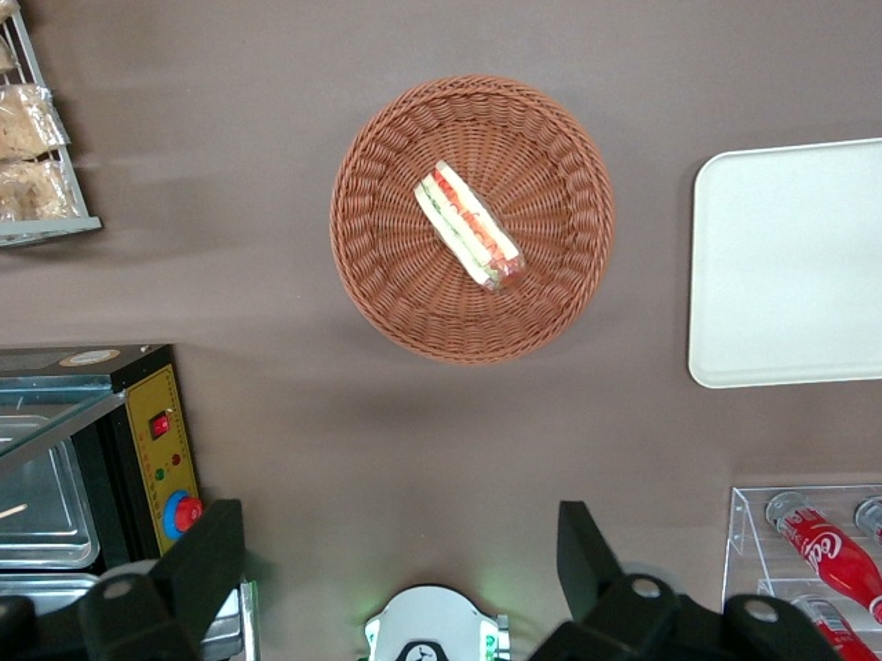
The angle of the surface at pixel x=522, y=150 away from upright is 88°.
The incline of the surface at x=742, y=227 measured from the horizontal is 1°.
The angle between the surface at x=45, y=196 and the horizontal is 13°.
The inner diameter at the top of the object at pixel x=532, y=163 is 27.4 cm.
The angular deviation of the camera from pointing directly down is 16°.
